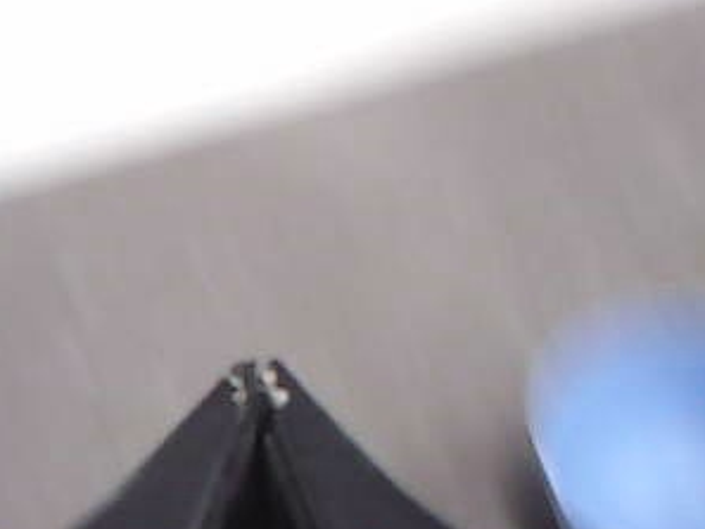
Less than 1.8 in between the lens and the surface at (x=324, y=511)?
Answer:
no
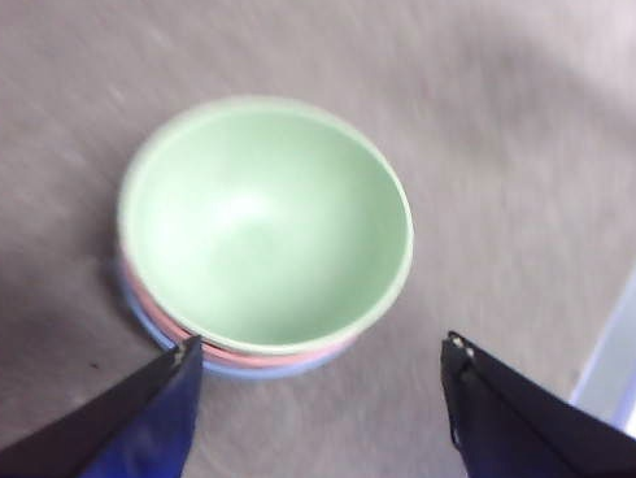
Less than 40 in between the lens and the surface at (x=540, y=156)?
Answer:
yes
